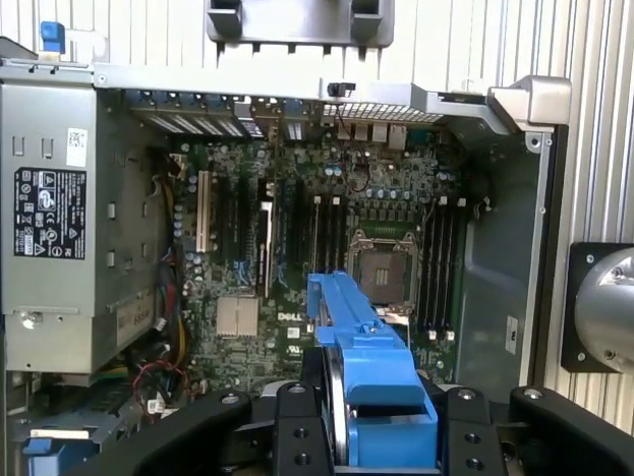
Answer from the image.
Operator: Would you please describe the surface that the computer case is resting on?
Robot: It is resting on a light, metallic-looking surface with parallel grooves.
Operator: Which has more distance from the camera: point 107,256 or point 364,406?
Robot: Point 107,256 is further away.
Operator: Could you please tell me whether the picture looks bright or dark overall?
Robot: Bright overall, with some shadowed areas
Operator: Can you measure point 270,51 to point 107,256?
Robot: Estimated: 11.2 inches.
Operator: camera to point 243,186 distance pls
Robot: 17.2 inches.
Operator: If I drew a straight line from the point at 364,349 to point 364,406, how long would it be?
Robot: About 0.7 inches.
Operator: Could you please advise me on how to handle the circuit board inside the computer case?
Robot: Gently, by its edges, avoiding static
